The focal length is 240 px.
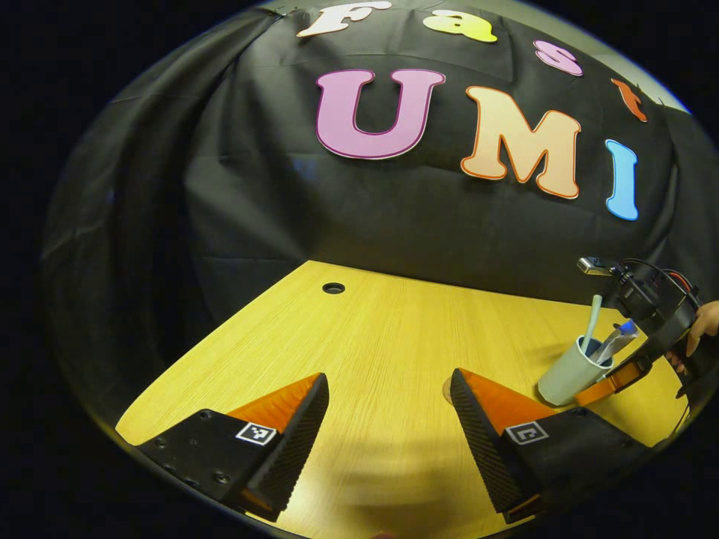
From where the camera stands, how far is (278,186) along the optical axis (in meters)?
0.594

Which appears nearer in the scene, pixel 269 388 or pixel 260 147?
pixel 269 388

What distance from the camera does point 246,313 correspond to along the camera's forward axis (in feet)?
1.443

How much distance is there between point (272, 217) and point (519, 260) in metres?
0.698

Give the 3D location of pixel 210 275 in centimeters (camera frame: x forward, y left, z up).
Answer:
(71.7, 51.8, -1.8)

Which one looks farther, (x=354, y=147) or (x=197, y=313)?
(x=197, y=313)

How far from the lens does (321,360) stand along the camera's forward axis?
1.138ft

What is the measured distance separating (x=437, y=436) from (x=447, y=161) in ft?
1.982

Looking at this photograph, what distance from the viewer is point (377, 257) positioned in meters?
0.653

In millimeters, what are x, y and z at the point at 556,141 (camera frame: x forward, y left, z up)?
(373, -485, 387)

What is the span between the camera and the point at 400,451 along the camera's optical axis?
0.199 m

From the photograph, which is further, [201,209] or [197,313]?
[197,313]

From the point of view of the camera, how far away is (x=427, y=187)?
1.738ft

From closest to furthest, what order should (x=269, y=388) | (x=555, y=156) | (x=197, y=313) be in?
(x=269, y=388), (x=555, y=156), (x=197, y=313)

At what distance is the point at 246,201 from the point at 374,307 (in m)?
0.487

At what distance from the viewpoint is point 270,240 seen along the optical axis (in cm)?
65.4

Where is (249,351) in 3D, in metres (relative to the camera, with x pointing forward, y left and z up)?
(0.341, 0.184, -0.147)

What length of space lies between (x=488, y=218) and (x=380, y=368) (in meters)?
0.473

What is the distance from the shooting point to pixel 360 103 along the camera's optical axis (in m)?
0.455

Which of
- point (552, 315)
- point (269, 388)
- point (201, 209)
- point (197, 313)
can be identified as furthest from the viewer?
point (197, 313)

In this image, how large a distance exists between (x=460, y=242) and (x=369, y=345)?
383mm

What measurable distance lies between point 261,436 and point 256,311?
421 mm

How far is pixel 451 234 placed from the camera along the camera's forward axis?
1.878ft
